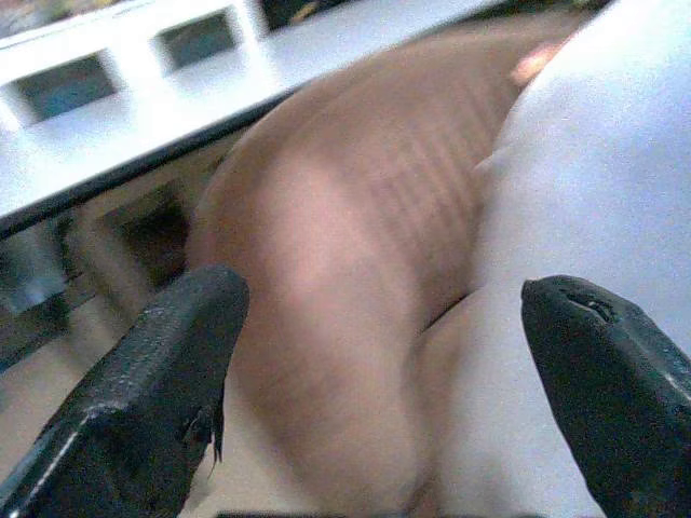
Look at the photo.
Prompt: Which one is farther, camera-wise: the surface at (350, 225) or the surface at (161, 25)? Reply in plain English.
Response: Looks like the surface at (161, 25).

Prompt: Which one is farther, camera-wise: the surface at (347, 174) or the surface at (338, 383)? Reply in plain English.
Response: Looks like the surface at (347, 174).

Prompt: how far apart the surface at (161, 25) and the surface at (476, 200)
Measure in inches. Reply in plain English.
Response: Best guess: 35.8 in.

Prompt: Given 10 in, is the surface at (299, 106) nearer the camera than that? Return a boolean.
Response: false

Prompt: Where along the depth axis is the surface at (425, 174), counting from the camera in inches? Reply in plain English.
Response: I'd estimate 24.0 in.

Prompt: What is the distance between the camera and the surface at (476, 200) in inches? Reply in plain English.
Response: Around 25.2 in.

